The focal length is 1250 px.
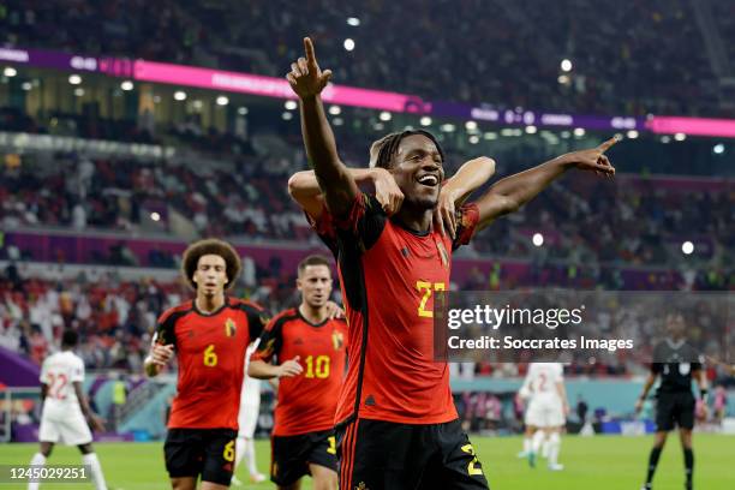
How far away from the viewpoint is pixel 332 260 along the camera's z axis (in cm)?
3847

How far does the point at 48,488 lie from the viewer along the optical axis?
1709cm

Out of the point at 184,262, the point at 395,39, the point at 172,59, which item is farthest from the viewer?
the point at 395,39

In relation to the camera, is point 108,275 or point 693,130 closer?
point 108,275

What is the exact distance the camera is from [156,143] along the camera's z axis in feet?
142

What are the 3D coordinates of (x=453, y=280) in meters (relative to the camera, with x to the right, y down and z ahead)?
(2.92, 1.20, 42.50)

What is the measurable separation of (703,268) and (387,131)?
46.1ft

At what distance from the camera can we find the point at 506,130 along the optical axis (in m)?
54.5

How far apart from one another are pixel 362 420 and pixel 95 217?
106ft

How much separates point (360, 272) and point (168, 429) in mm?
4920

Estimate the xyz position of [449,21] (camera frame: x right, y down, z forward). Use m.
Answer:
(3.56, -9.71, 54.16)

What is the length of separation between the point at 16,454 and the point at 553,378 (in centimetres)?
980

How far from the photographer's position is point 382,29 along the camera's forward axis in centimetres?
5225

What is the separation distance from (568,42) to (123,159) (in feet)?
78.0

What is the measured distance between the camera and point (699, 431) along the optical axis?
1410 inches

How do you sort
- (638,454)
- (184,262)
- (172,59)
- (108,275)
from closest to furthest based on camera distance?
(184,262) < (638,454) < (108,275) < (172,59)

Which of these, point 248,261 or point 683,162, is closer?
point 248,261

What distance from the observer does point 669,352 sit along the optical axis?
16.8 m

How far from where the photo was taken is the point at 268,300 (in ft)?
118

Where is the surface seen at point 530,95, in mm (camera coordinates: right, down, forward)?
(6913, -6352, 53094)

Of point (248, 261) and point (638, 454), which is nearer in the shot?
point (638, 454)

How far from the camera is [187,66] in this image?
145 feet

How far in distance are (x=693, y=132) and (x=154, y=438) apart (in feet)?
110
